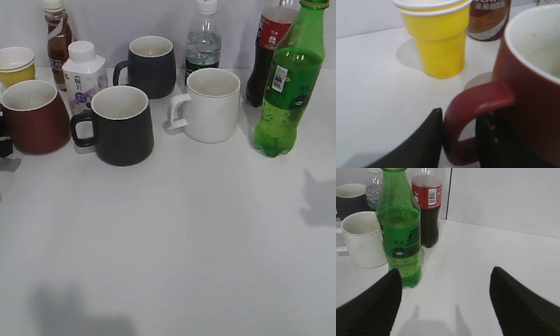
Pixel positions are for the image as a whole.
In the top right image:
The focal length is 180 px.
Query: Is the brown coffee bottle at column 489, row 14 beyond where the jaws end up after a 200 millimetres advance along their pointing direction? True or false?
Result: False
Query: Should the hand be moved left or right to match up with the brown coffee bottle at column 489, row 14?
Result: Right
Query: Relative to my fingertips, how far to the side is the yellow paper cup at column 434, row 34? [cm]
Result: Left: 2.0 centimetres
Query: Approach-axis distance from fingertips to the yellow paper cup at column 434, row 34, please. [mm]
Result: 53 millimetres
